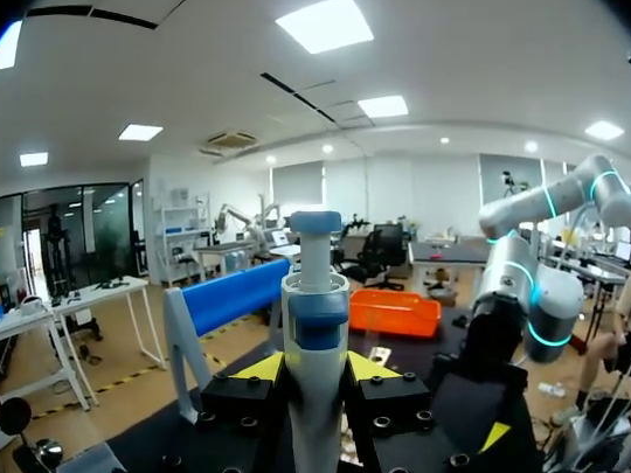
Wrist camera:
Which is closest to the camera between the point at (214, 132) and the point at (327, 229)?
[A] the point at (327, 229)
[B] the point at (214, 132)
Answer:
[A] the point at (327, 229)
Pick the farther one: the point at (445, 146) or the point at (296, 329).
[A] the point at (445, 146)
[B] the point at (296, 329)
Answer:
[A] the point at (445, 146)
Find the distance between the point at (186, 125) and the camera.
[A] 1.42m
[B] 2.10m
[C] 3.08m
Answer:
[C] 3.08m
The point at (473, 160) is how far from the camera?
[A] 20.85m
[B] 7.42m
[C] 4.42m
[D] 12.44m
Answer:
[C] 4.42m
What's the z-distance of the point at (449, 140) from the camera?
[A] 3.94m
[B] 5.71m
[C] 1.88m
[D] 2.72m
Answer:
[A] 3.94m
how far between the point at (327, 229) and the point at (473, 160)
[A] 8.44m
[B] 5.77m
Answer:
[B] 5.77m
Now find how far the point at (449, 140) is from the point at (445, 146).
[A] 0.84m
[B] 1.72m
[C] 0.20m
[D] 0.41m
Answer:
[D] 0.41m
